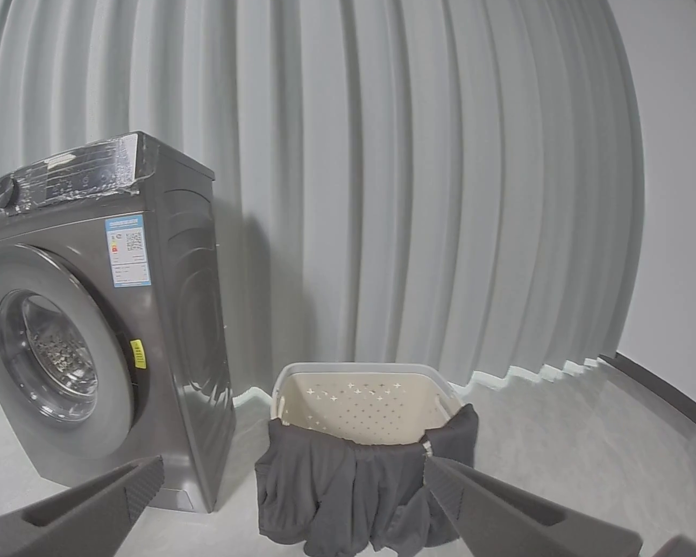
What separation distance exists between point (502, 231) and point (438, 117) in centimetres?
52.6

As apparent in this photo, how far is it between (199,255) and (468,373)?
3.744 ft

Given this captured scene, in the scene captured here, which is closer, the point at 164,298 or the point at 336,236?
the point at 164,298

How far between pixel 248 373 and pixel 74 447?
695 mm

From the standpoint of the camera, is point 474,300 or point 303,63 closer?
point 303,63

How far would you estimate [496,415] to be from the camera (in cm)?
100.4

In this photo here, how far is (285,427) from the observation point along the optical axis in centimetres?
41.4

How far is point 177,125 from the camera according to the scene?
31.32 inches

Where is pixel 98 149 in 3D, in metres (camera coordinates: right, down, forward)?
(-0.364, -0.217, 0.307)

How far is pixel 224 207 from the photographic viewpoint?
85.8 cm

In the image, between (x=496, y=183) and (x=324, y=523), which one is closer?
(x=324, y=523)

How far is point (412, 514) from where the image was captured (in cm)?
41.9

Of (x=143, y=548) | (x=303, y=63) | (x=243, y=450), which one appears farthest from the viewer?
(x=303, y=63)

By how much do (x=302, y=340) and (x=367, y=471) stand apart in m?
0.677

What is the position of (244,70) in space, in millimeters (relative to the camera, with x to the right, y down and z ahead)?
(-313, -733, 818)

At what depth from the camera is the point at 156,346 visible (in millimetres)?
380

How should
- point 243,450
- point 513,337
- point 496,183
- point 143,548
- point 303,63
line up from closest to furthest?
point 143,548, point 243,450, point 303,63, point 496,183, point 513,337

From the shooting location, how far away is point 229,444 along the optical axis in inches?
28.57

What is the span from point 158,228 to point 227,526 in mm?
692

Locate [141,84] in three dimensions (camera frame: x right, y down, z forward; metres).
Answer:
(-0.651, -0.701, 0.701)

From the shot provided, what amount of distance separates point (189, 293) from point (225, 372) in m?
0.353

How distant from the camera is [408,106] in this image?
94.1 centimetres

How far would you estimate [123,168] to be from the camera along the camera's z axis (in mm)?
316
